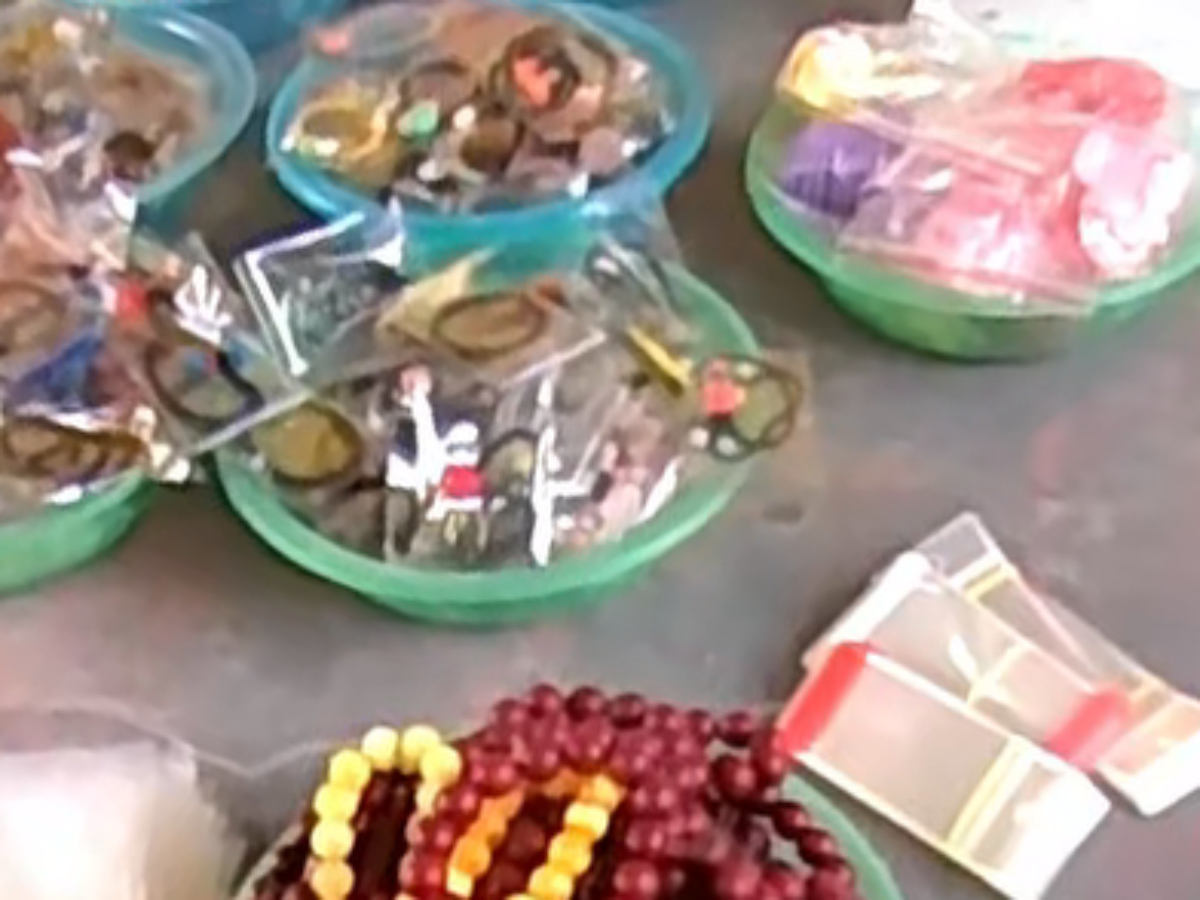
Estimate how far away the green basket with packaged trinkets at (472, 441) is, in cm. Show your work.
Opposite edges: (219, 448), (773, 445)
Real span ≈ 24.9 cm
Span in the image = √((773 - 219)² + (448 - 445)²) = 554 px
Focal length ≈ 2130 px
Distance from the camera = focal length × real span / span in the image = 2130 × 24.9 / 554 = 95.7 cm
